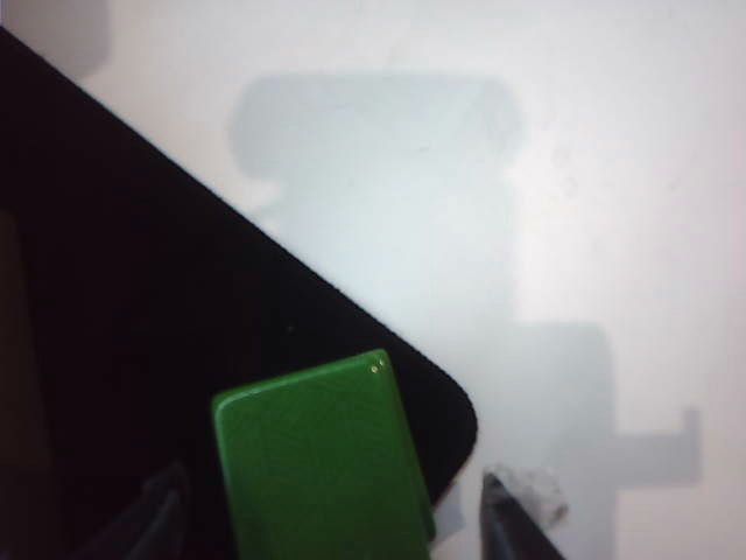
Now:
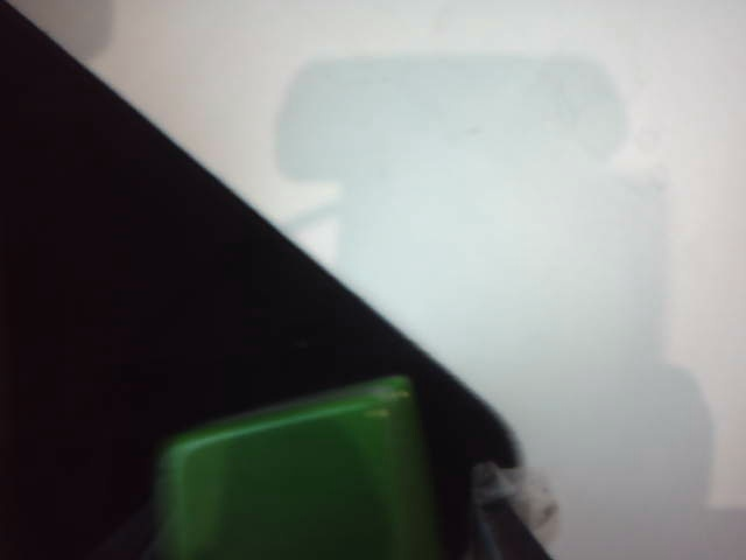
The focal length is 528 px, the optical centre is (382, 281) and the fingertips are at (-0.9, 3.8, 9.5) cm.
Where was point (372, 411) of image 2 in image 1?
[370, 367]
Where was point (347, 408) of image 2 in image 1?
[350, 365]
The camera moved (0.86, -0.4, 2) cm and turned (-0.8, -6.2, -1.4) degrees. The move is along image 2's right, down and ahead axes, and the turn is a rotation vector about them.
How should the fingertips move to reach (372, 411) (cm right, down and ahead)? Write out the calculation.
Match in image 1: (370, 367)
Lens distortion: small
Without the rotation = (370, 367) rotated by (0.8, 6.2, 1.4) degrees = (425, 360)
Disparity in x = 425 − 372 = 53 px
Pixels from centre = 425 − 382 = 43 px
Depth = (focal length × move right − pixels from centre × move ahead) / disparity = (528 × 0.86 − 43 × 2) / 53 = (454.08 − 86) / 53 = 368.08 / 53 = 6.9 cm
Right of the camera = (x − centre x) × depth / focal length = (372 − 382) × 6.9 / 528 = -0.1 cm
Down from the camera = (y − centre y) × depth / focal length = (411 − 281) × 6.9 / 528 = 1.7 cm
From the fingertips = (right, down, depth) − fingertips = (-0.1, 1.7, 6.9) − (-0.9, 3.8, 9.5) = (0.8, -2.1, -2.6) cm
Between the fingers? no
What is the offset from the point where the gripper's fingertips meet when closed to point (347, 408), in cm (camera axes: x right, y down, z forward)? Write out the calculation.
Match in image 1: (350, 365)
Lens distortion: small
Without the rotation = (350, 365) rotated by (0.8, 6.2, 1.4) degrees = (405, 357)
Disparity in x = 405 − 347 = 58 px
Pixels from centre = 405 − 382 = 23 px
Depth = (focal length × move right − pixels from centre × move ahead) / disparity = (528 × 0.86 − 23 × 2) / 58 = (454.08 − 46) / 58 = 408.08 / 58 = 7.0 cm
Right of the camera = (x − centre x) × depth / focal length = (347 − 382) × 7.0 / 528 = -0.5 cm
Down from the camera = (y − centre y) × depth / focal length = (408 − 281) × 7.0 / 528 = 1.7 cm
From the fingertips = (right, down, depth) − fingertips = (-0.5, 1.7, 7.0) − (-0.9, 3.8, 9.5) = (0.4, -2.1, -2.5) cm
Between the fingers? no
